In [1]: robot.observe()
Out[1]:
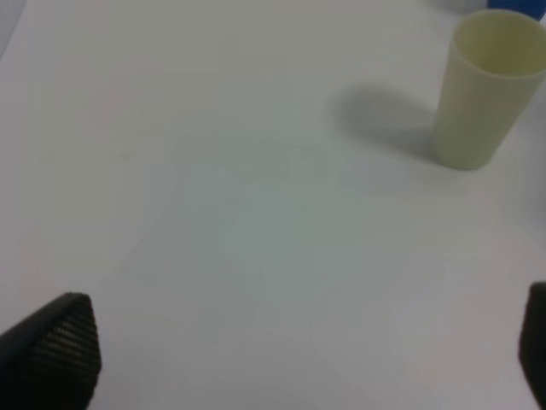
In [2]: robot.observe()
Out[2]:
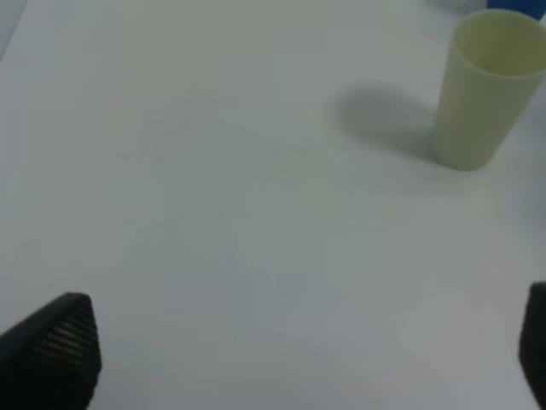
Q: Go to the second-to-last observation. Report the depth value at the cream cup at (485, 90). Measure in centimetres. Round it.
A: 34
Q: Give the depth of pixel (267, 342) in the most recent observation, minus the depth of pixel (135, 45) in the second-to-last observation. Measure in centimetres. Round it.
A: -20
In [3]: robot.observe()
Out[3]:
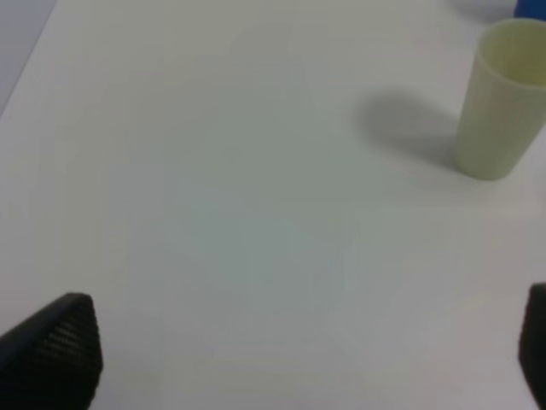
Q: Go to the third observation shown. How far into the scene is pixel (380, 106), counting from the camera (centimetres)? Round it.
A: 47
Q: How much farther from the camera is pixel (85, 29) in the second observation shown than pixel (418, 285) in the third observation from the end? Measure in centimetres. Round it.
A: 20
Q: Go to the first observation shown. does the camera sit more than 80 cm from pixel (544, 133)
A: No.
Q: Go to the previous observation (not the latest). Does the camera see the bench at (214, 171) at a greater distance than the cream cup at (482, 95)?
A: Yes.
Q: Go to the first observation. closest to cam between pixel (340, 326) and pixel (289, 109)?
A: pixel (340, 326)
